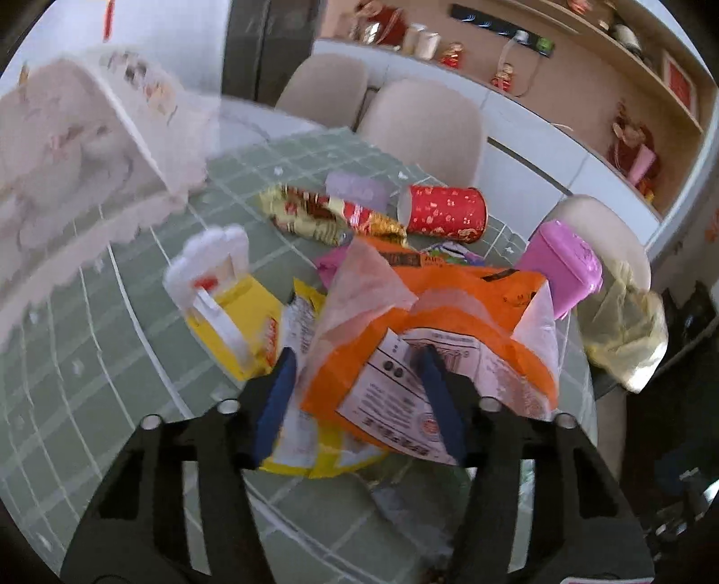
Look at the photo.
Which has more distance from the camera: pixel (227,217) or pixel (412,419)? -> Pixel (227,217)
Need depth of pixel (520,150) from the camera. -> Roughly 77.0 cm
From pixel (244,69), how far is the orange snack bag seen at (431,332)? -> Roughly 187.0 cm
